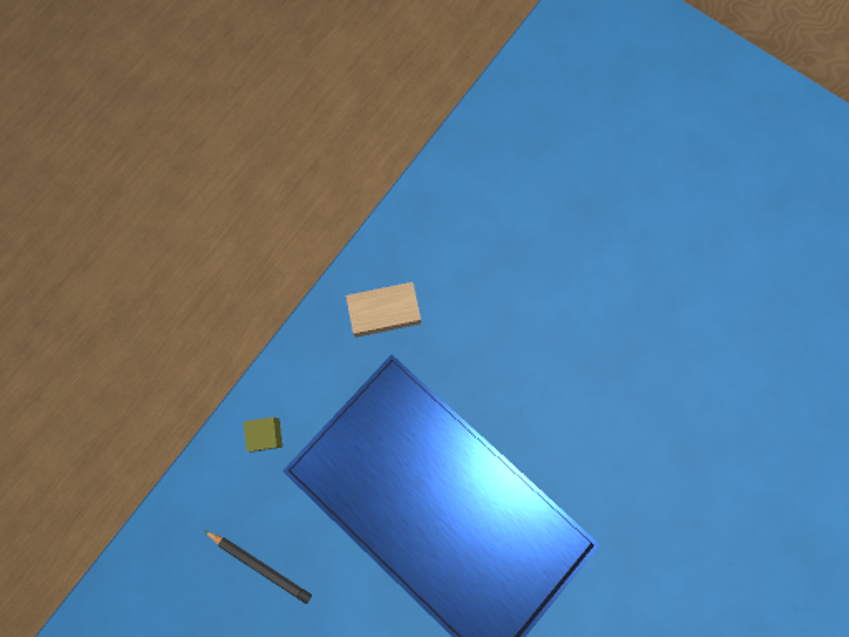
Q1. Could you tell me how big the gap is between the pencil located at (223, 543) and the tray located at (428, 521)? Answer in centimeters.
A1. Roughly 6.0 cm

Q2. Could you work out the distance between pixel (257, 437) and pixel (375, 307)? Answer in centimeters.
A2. Roughly 15.9 cm

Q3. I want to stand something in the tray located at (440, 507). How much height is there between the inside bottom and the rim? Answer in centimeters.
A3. Roughly 1.4 cm

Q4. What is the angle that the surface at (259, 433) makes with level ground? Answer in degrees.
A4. Roughly 0°

